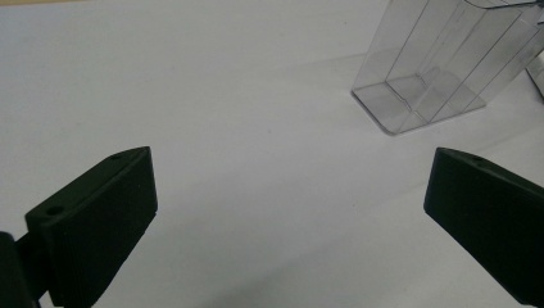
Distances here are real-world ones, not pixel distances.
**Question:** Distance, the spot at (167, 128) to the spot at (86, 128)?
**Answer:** 5.3 centimetres

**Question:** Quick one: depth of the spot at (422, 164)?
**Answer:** 20.9 centimetres

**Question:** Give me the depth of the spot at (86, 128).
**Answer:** 18.8 centimetres

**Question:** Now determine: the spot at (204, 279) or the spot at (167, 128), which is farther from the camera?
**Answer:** the spot at (167, 128)

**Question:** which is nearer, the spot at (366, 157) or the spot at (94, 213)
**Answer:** the spot at (94, 213)

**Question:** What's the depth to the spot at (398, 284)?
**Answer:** 15.3 centimetres

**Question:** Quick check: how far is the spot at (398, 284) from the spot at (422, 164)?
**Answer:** 9.6 centimetres

